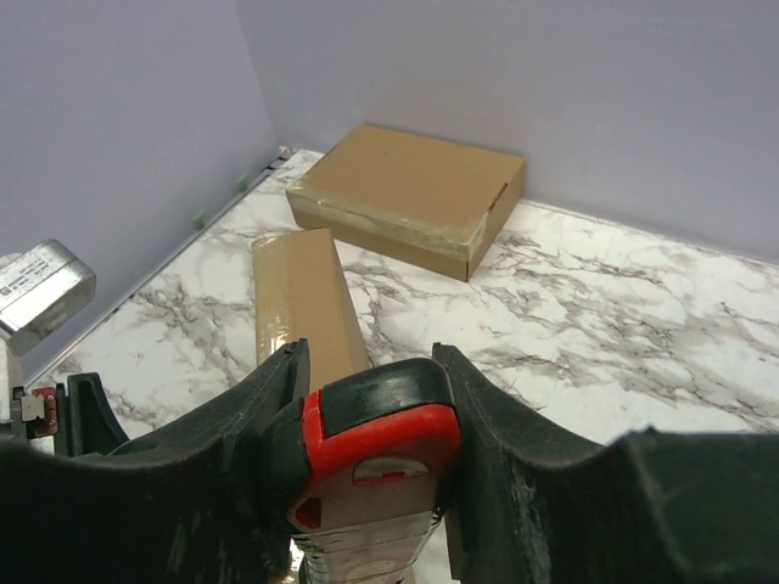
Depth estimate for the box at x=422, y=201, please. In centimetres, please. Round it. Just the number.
58
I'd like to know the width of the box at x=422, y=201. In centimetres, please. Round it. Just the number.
26
